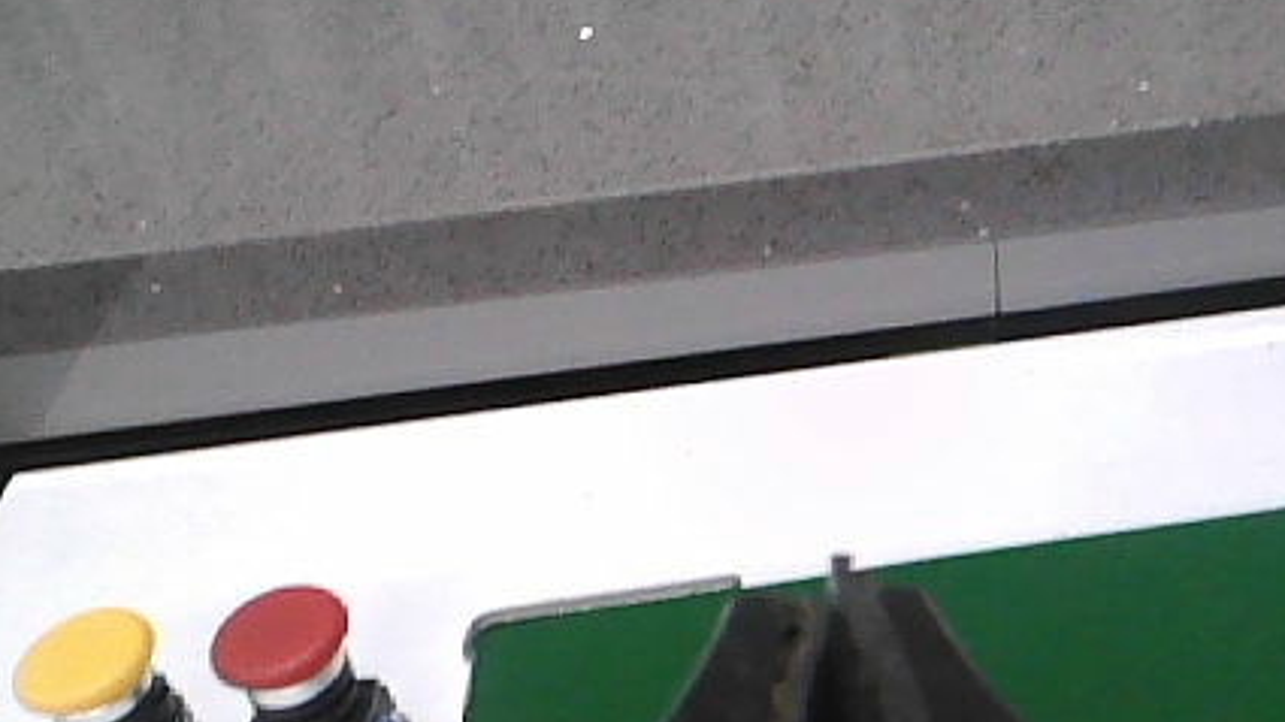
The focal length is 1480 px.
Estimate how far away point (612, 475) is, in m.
0.58
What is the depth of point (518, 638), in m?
0.42
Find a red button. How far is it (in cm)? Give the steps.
Position in the image: (276, 641)
Opposite edges: (216, 638), (343, 638)
Span in the image = 343 - 216 = 127 px
True span ≈ 3.8 cm
Depth = focal length * true span / span in the image = 1480 * 3.8 / 127 = 44.3 cm
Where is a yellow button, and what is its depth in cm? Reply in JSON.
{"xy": [86, 663], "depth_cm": 42.5}
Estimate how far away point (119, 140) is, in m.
0.64
